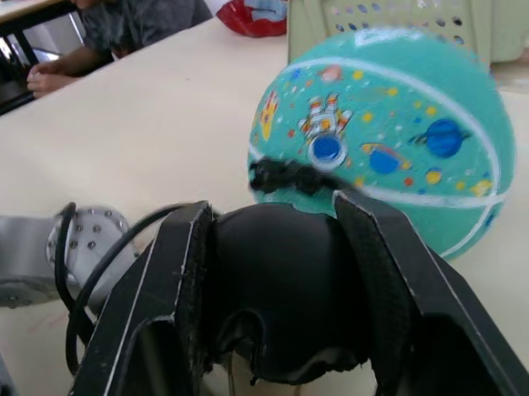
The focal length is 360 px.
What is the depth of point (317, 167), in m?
0.20
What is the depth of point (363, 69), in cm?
20.1
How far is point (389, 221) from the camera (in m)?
0.07
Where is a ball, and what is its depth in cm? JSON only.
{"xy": [396, 112], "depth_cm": 18.8}
